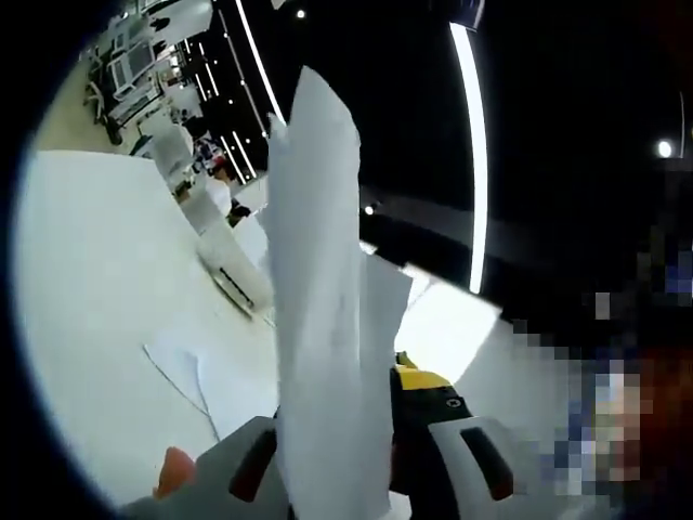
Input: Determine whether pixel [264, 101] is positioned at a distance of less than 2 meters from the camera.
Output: No
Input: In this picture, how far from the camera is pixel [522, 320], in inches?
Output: 98.2 inches or so.
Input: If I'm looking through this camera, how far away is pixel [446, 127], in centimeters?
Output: About 201.8 centimeters from the camera.
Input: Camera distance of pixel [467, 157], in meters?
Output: Roughly 2.105 meters from the viewpoint.
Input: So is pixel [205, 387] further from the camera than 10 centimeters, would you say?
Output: Yes
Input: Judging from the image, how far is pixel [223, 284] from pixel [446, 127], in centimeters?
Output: Estimated: 242.4 centimeters.
